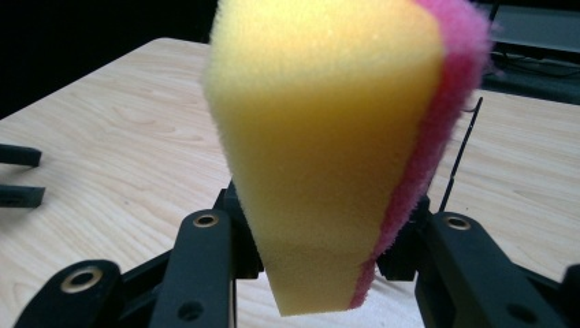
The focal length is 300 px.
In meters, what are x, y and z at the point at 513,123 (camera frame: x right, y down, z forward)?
(0.258, -0.046, 0.340)

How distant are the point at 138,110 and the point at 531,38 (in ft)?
5.45

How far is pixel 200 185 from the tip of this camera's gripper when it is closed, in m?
0.23

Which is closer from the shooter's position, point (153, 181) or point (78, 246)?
point (78, 246)

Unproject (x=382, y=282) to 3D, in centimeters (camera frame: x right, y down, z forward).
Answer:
(7.1, 9.1, 22.7)

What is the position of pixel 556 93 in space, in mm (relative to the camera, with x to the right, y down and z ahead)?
(1226, -323, 1358)

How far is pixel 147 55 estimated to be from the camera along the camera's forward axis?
0.59m

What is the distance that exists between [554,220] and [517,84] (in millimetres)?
1555

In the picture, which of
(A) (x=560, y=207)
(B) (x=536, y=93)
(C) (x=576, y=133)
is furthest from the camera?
(B) (x=536, y=93)

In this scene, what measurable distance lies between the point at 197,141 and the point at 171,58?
28.8 centimetres

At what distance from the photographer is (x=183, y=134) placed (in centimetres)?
39.1

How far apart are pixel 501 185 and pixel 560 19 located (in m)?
1.49

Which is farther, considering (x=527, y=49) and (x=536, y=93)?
(x=527, y=49)

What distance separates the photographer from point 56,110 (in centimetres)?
47.7

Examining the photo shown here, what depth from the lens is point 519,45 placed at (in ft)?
4.69

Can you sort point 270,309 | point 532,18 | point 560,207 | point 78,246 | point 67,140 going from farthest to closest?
point 532,18 → point 67,140 → point 78,246 → point 560,207 → point 270,309

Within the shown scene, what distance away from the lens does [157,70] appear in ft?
1.77

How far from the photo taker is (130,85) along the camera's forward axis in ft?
1.67

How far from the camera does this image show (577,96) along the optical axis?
133.0 cm

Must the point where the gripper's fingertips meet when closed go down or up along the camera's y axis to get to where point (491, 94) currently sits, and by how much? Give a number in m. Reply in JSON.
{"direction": "up", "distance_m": 0.096}

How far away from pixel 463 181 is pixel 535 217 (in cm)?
6.2

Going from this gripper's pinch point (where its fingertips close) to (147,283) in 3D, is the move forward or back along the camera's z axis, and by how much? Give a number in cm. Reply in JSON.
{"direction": "back", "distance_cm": 4.8}

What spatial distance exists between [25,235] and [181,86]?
0.29 meters

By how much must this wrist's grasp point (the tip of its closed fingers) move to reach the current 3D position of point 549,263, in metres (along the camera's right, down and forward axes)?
(0.189, 0.069, 0.112)

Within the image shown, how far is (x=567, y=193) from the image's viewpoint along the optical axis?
0.27 meters

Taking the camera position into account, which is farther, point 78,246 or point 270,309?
point 78,246

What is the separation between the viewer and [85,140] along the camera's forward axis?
40.7cm
